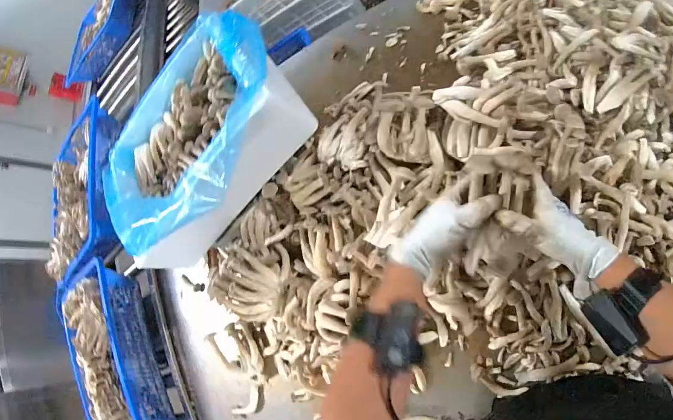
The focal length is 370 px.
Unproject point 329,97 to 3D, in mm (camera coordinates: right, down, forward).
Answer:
(-20, -236, 756)

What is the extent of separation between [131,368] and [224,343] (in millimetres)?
367

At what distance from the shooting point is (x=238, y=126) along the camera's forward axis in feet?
1.614

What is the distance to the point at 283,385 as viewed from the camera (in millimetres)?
718

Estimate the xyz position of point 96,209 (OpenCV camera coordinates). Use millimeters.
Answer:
(-733, -27, 954)

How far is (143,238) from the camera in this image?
23.19 inches

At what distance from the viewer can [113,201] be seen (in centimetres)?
65.5

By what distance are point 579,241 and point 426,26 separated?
525 mm

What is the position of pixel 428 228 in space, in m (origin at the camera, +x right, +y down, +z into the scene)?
(0.104, 0.020, 0.412)

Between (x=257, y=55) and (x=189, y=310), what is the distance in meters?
0.659

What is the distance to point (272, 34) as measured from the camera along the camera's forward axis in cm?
162.7

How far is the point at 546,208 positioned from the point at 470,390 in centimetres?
33.7

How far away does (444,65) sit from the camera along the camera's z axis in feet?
2.061

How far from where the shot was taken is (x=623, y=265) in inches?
15.06

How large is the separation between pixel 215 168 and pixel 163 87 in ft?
1.026

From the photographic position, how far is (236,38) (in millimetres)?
547

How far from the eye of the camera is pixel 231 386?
77.8 cm
